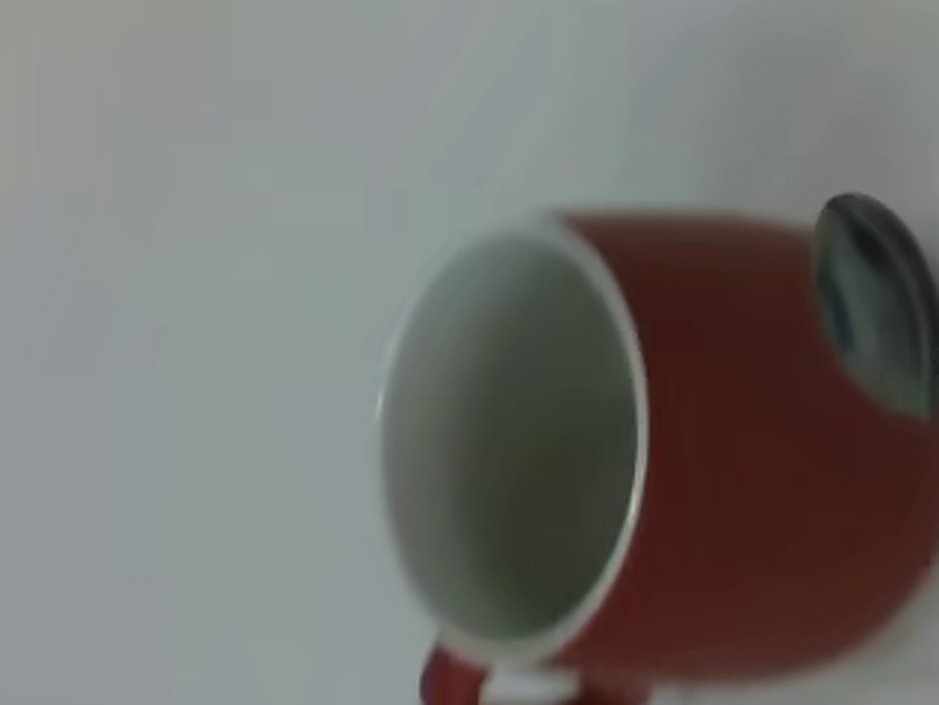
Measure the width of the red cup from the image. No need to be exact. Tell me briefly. Edge to edge, the red cup spans 10cm.
